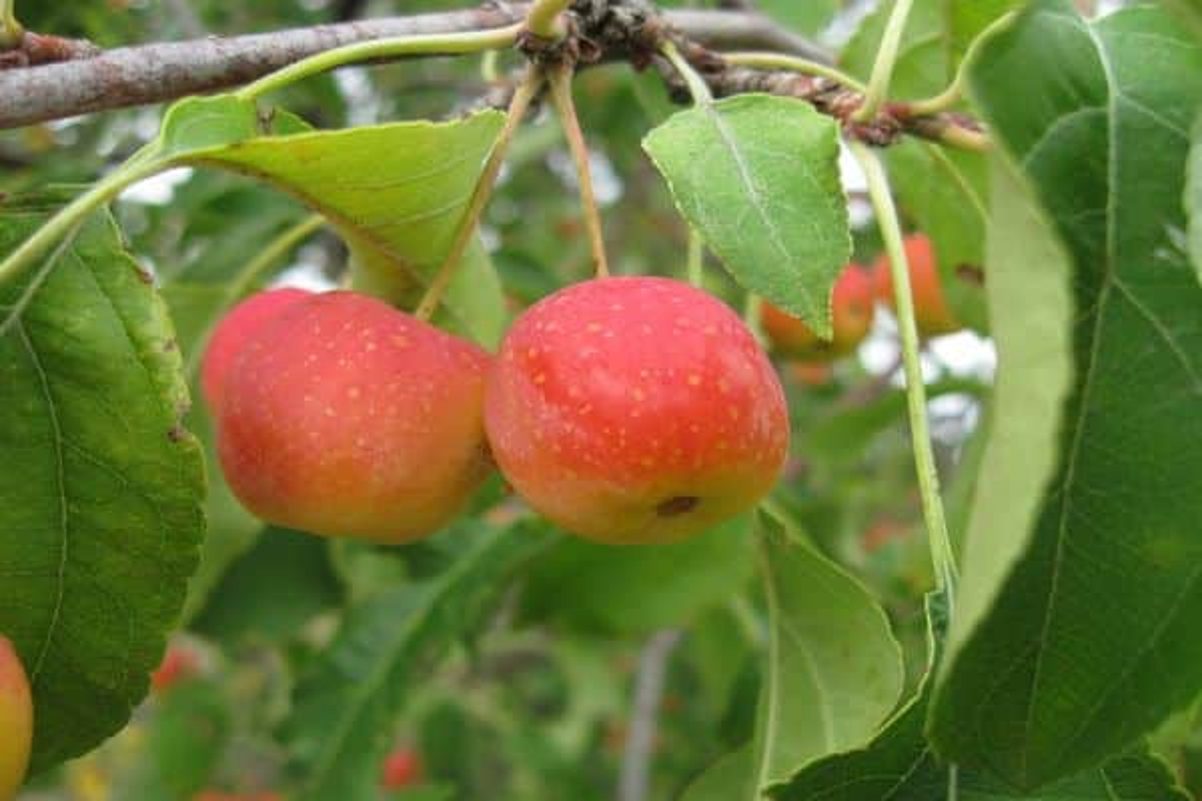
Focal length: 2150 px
Prompt: How much jaw opening does the red apple at [634, 411] require, in centimeters? Just the number.
Response: 3.0

Prompt: distance from the red apple at [634, 411] to the green leaf at [361, 191], in centimeters? Just the number.
Response: 4.0

